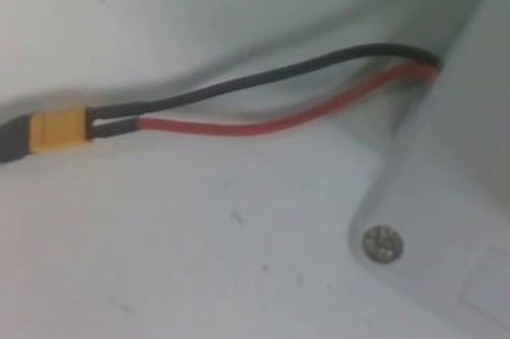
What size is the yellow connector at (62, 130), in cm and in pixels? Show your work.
True span: about 1.5 cm
Edge pixels: (30, 133), (85, 128)
Apparent span = sqrt((85 - 30)^2 + (133 - 128)^2) = 55 px
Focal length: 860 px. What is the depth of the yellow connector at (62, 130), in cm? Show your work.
Distance from the camera = focal length * true span / apparent span = 860 * 1.5 / 55 = 23.5 cm
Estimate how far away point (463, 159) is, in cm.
14.9
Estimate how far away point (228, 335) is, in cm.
23.7
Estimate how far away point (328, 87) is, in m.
0.220
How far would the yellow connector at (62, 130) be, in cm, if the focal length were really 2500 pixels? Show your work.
Distance from the camera = focal length * true span / apparent span = 2500 * 1.5 / 55 = 68.2 cm
